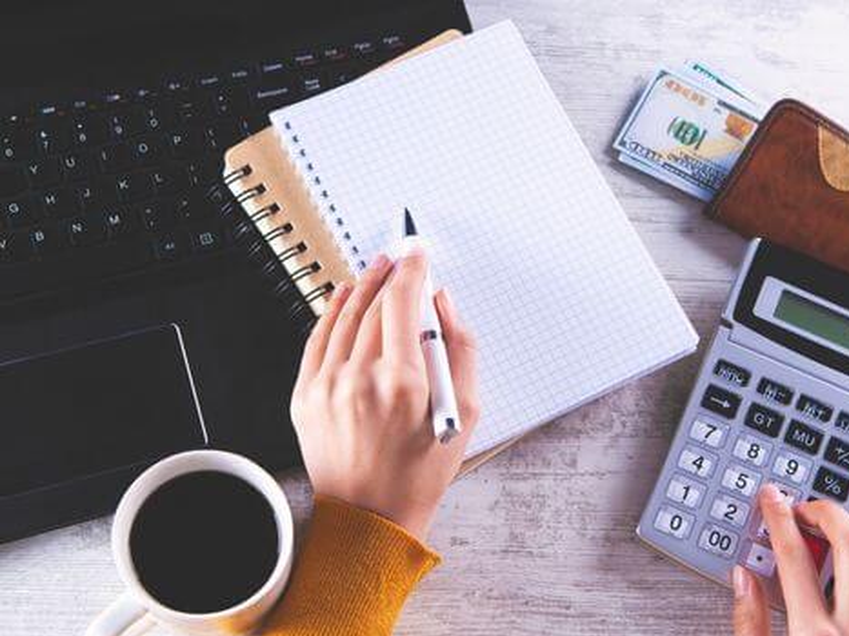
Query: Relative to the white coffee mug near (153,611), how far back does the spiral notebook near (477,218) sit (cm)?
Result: 13.3 centimetres
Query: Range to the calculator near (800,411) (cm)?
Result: 82.8 centimetres
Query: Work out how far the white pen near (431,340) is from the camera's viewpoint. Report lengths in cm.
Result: 77.5 centimetres
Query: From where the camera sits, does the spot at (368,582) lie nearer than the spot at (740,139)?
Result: yes
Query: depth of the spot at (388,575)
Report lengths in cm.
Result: 76.8 centimetres
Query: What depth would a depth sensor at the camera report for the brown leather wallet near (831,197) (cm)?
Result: 85.1 centimetres
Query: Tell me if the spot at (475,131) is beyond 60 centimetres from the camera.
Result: yes
